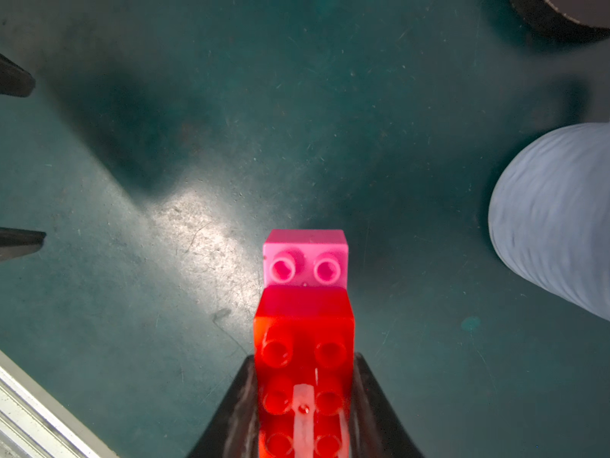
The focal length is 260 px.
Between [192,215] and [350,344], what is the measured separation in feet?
0.49

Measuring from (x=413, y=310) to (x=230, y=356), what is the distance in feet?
0.49

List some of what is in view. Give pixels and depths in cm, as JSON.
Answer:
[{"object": "red brick", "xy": [304, 349], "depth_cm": 7.6}, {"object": "pink brick", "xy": [306, 258], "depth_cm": 9.0}]

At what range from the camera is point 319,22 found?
15.0cm

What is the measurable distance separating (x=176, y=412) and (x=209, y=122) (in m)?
0.24

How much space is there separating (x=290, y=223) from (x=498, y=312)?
0.16 meters

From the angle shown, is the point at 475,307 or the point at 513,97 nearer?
the point at 513,97

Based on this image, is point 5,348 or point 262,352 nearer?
point 262,352

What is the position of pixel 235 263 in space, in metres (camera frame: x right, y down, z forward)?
(-0.052, 0.024, 0.191)

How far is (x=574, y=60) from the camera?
0.496ft

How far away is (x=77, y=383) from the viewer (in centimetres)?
22.9

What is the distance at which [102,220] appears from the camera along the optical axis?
0.19 m

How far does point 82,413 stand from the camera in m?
0.24

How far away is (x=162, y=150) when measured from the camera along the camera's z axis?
17.1cm

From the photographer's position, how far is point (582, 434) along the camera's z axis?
8.65 inches

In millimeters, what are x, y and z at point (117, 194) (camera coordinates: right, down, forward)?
(-136, -24, 180)

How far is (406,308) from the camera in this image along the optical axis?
7.70 inches

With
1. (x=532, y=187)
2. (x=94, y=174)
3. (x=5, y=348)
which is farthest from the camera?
(x=5, y=348)
